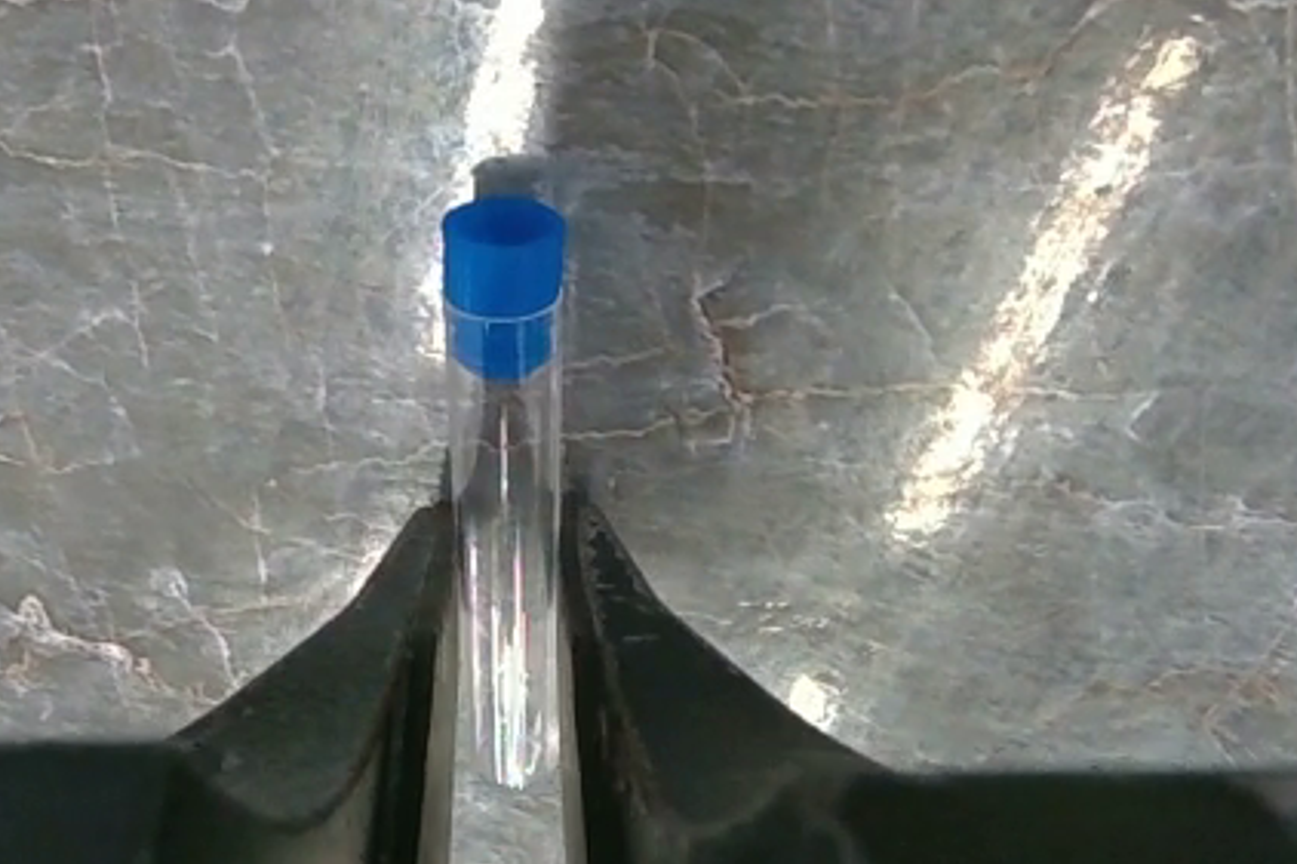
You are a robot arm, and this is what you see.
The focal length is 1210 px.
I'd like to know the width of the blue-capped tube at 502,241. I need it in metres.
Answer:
0.013 metres
